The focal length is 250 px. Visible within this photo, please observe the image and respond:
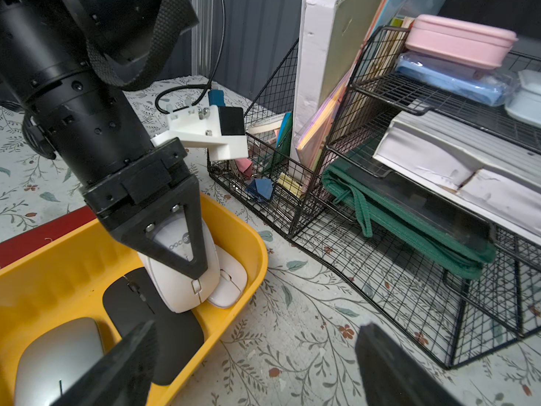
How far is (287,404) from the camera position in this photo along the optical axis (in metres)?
0.224

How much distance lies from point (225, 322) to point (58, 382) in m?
0.128

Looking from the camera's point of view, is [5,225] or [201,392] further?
[5,225]

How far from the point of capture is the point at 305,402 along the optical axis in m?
0.228

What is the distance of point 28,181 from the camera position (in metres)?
0.337

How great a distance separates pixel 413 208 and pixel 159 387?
293 mm

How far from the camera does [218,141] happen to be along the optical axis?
21.0 cm

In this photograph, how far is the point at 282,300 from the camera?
29.1 centimetres

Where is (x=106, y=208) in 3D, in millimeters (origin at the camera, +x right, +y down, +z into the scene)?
(-94, 3, 137)

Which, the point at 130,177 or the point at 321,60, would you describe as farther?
the point at 321,60

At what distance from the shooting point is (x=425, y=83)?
0.914 ft

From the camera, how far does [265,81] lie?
2.276 feet

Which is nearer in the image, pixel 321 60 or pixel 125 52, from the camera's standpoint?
pixel 125 52

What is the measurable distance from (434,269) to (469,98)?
0.222m

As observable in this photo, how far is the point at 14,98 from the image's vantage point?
5.20 inches

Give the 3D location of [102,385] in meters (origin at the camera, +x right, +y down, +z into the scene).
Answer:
(-0.044, 0.044, 0.064)

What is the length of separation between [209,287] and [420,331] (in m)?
0.248

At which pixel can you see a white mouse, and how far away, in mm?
(230, 289), 264 mm
